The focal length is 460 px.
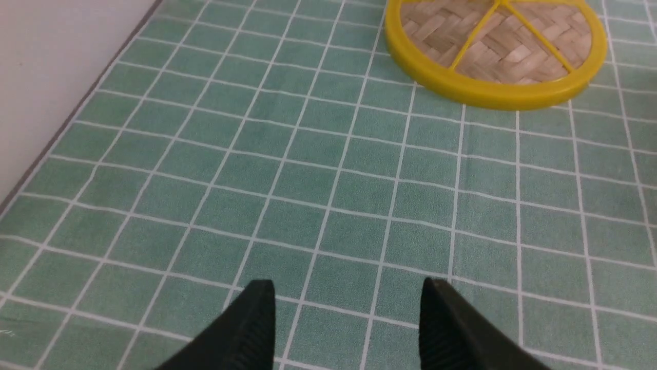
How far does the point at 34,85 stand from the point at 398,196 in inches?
13.46

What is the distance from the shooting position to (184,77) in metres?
0.471

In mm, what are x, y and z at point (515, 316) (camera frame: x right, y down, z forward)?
(127, 87, 322)

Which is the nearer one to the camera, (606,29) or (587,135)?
(587,135)

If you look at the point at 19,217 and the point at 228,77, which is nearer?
the point at 19,217

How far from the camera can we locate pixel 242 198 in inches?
14.98

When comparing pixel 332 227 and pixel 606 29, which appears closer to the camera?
pixel 332 227

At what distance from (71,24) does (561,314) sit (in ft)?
1.638

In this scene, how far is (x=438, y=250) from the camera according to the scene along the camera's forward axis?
1.156 feet

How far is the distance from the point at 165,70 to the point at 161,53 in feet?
0.089

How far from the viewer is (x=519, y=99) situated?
0.437m

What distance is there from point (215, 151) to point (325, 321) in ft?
0.605

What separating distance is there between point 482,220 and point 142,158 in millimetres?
292

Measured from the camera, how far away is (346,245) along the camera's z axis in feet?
1.162

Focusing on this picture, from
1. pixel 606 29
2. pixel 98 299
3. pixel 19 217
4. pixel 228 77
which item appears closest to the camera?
pixel 98 299

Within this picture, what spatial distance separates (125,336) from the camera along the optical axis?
12.16 inches

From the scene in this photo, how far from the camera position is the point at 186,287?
33.1 cm

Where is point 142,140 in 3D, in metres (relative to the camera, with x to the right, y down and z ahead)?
(-0.170, -0.046, 0.418)

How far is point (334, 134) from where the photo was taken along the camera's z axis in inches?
16.73

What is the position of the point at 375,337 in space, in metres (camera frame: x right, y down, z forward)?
(0.029, 0.099, 0.311)

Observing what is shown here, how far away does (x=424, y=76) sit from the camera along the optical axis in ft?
1.503

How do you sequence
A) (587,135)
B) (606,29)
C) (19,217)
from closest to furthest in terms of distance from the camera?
(19,217) < (587,135) < (606,29)

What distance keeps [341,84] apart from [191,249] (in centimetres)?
22.3
